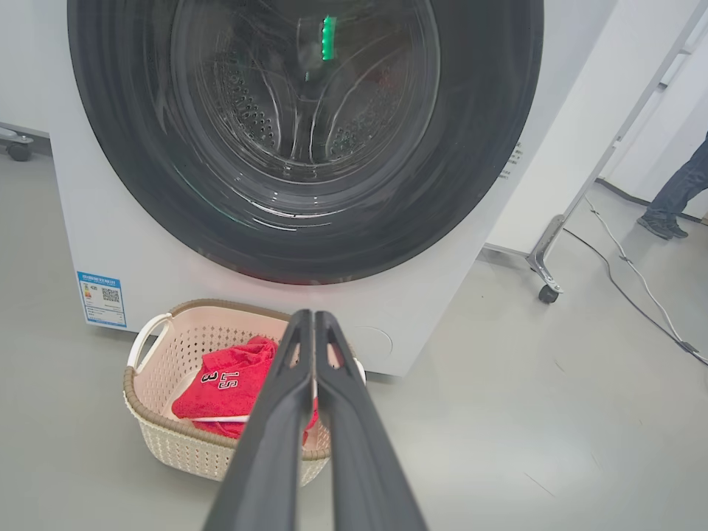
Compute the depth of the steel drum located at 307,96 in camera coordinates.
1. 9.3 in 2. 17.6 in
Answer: 2
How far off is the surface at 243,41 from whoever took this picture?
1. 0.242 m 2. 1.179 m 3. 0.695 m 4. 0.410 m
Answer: 4
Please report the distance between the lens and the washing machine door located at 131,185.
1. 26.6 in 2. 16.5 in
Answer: 2
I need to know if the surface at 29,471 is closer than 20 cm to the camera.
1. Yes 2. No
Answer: 2
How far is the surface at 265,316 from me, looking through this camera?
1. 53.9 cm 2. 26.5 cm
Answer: 1
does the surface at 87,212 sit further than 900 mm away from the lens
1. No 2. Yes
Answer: 1
